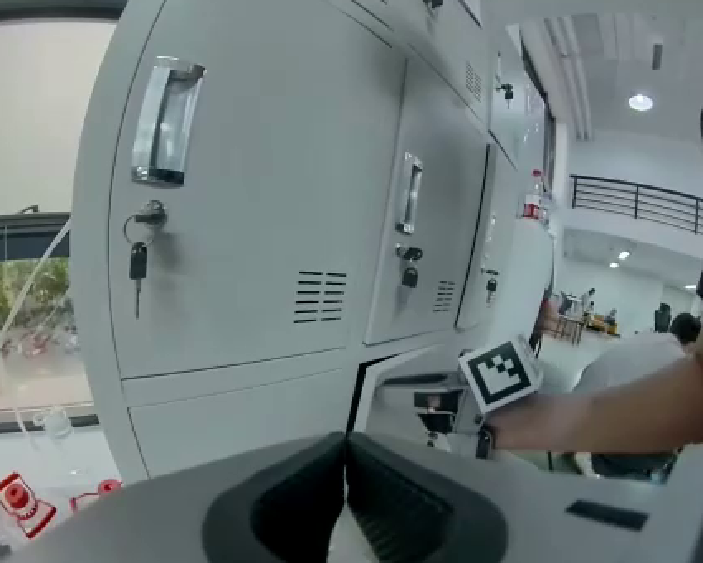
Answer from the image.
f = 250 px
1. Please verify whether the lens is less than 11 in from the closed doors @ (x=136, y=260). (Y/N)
Y
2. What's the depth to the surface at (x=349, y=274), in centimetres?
31.3 cm
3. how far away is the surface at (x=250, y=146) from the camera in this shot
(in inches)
8.2 in
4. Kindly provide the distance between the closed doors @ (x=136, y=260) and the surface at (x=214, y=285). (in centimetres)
7.5 cm
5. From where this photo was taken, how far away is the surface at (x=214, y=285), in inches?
8.3 in
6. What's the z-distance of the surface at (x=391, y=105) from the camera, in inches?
11.9 in
